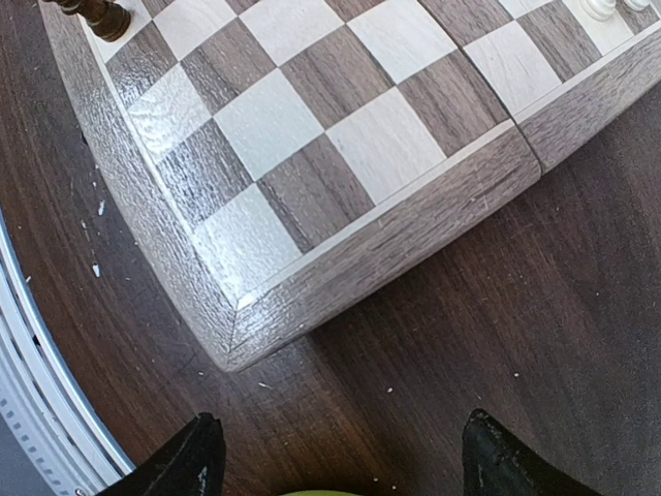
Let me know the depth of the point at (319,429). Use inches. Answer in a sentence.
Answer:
In camera coordinates, the point at (319,429) has a depth of 6.0 in.
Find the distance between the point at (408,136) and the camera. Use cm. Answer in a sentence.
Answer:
The point at (408,136) lies at roughly 11.2 cm from the camera.
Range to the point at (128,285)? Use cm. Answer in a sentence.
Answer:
In camera coordinates, the point at (128,285) has a depth of 15.4 cm.
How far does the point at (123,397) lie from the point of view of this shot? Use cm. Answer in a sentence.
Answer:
Relative to the camera, the point at (123,397) sits at a depth of 16.2 cm.
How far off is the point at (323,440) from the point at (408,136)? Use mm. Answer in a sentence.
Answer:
The actual distance between the point at (408,136) and the point at (323,440) is close to 140 mm.
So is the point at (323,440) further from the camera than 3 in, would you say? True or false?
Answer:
true
